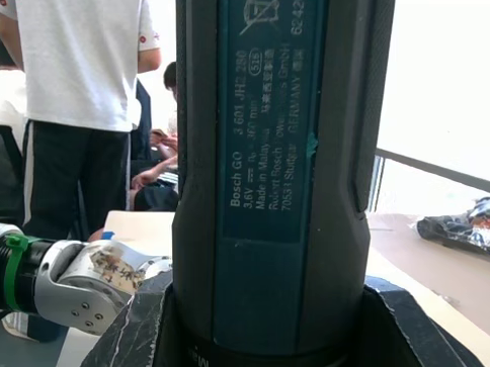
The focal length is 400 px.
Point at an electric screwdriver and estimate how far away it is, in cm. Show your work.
Position in the image: (271, 235)
Endpoints: (173, 232), (368, 236)
Apparent size = sqrt((368 - 173)**2 + (236 - 232)**2) = 195 px
Physical size ~ 3.4 cm
Distance from the camera = focal length * physical size / apparent size = 400 * 3.4 / 195 = 7.0 cm
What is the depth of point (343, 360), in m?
0.078
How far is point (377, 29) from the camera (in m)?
0.061
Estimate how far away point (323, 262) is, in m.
0.066
